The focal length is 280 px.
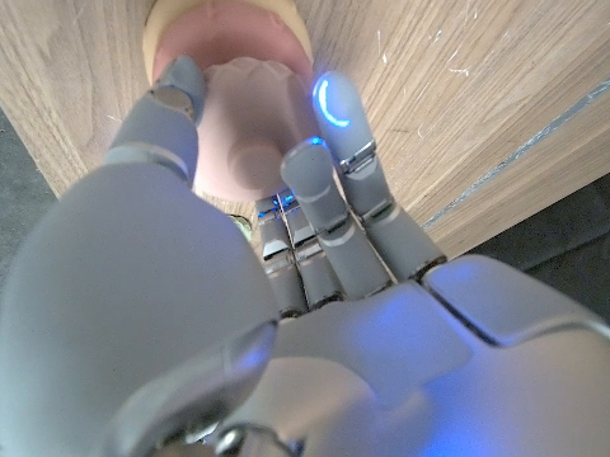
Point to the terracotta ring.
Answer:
[226, 23]

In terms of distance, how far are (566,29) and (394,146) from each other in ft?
0.437

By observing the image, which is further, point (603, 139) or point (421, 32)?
point (603, 139)

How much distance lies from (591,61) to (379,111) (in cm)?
17.9

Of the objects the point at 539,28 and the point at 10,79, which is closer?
the point at 10,79

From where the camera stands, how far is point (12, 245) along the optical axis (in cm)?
82.3

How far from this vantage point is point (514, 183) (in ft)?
1.340

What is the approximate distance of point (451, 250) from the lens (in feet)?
2.098

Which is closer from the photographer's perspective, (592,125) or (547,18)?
(547,18)

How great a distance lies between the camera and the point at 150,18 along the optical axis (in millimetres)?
140

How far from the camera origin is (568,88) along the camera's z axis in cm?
26.1

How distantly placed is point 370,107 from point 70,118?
8.14 inches

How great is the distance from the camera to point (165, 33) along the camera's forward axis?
5.21 inches

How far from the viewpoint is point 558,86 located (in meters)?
0.256

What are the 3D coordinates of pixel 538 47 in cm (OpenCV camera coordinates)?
(17.1, -12.2, 21.4)

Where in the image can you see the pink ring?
(244, 140)

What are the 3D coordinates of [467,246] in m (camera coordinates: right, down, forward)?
(0.362, 0.038, 0.640)

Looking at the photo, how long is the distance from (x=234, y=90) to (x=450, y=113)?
21.2 cm

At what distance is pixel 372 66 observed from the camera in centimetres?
19.6
